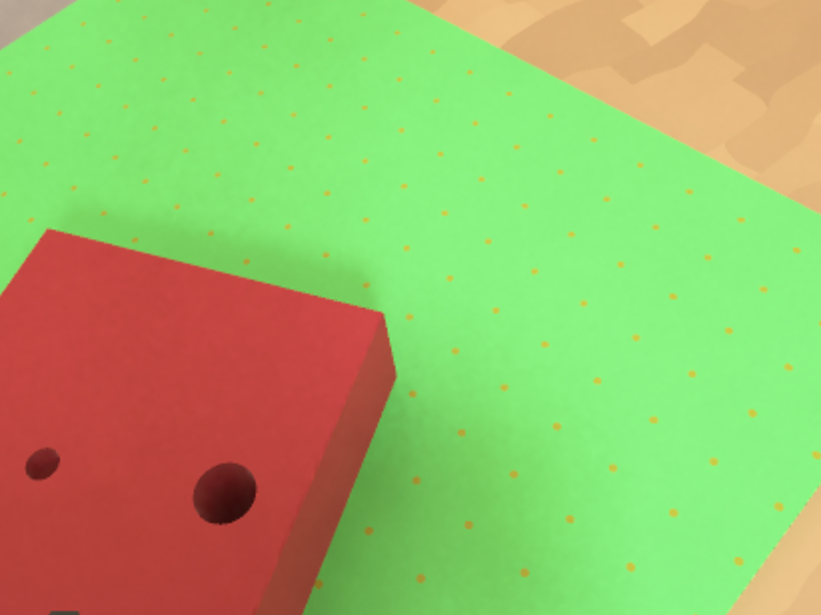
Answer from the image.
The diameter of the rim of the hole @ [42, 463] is 0.7 cm.
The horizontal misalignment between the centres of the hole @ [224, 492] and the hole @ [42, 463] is 3.9 cm.
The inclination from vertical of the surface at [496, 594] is 90°.
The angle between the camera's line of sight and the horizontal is 56°.
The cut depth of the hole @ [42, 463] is 0.7 cm.
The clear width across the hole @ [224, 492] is 1.3 cm.
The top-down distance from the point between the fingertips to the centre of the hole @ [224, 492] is 4.5 cm.
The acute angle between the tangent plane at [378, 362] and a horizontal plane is 90°.
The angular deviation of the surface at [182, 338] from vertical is 90°.
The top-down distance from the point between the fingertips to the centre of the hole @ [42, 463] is 7.8 cm.
